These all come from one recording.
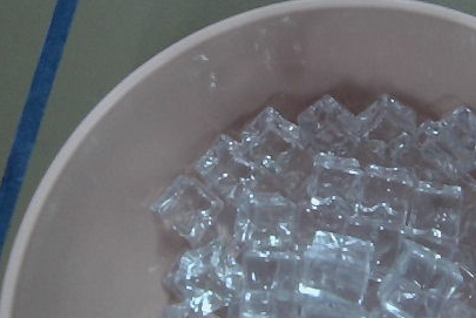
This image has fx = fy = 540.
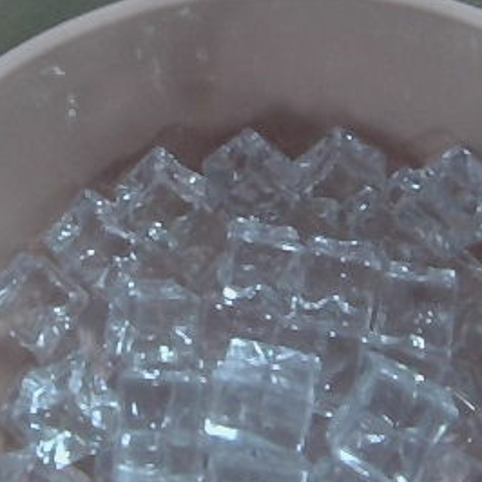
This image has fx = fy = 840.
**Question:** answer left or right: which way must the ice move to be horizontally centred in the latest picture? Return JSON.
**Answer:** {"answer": "left"}

